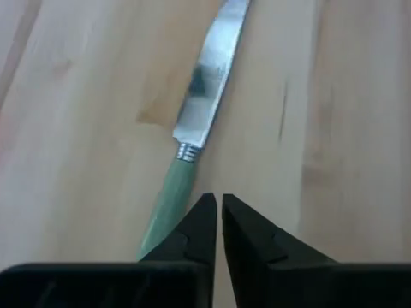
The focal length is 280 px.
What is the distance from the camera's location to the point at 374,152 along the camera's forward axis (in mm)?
136

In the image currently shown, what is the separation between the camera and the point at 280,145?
142mm

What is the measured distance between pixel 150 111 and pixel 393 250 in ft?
0.440

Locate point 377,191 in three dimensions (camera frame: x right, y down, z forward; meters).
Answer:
(0.079, 0.017, 0.131)

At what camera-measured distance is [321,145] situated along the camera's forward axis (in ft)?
0.458

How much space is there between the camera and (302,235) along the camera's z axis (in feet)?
0.421

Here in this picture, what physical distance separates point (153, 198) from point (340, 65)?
122 millimetres

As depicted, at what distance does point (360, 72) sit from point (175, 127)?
102mm

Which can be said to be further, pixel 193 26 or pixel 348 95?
pixel 193 26

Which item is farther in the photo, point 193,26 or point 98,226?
point 193,26

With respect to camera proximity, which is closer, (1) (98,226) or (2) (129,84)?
(1) (98,226)

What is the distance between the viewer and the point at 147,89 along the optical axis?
0.158m

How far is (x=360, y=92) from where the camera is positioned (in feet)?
0.479

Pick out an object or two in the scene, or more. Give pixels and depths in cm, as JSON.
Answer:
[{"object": "knife", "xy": [189, 145], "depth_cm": 14.2}]

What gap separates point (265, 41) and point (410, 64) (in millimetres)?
75

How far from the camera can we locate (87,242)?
0.136 metres

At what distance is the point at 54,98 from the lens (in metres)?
0.162

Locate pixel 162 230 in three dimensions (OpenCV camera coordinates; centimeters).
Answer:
(-2.1, 3.6, 13.0)
